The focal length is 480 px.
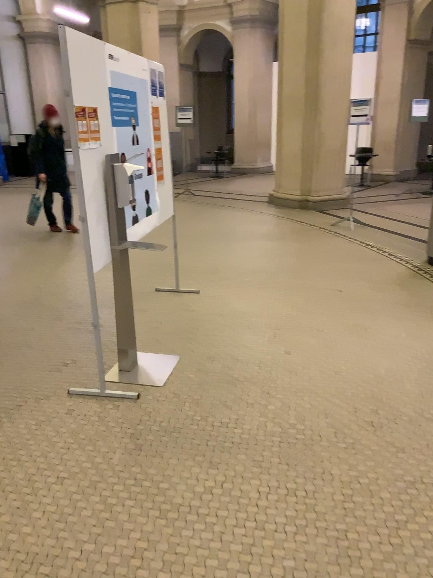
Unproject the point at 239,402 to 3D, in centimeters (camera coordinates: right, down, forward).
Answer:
(13, 68, 272)

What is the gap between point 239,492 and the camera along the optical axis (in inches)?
80.9

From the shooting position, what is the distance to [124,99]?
2961 millimetres

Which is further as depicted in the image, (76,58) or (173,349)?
(173,349)

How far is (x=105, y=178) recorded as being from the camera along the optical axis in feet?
8.71

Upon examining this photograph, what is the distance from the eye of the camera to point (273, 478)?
213cm

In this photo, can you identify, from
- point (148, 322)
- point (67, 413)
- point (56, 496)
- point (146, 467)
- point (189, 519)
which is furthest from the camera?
point (148, 322)

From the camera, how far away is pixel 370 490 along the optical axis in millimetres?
2049

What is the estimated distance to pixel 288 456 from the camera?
227cm

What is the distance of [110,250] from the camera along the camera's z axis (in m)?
2.79

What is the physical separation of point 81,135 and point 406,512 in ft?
7.49

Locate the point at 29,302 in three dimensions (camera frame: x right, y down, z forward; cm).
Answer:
(-166, 18, 426)

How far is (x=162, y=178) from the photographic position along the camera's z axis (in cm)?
398

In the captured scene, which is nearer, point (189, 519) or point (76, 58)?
point (189, 519)

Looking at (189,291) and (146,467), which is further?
(189,291)

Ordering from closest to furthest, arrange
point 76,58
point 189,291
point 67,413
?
1. point 76,58
2. point 67,413
3. point 189,291

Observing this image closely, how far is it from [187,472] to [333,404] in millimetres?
945

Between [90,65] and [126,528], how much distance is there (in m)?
2.16

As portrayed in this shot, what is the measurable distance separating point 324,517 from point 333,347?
5.04 feet

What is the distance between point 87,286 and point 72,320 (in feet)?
4.72

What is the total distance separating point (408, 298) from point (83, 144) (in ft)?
10.2

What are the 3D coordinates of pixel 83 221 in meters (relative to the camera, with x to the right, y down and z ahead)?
(-0.70, -0.33, 2.54)

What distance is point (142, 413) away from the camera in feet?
8.60
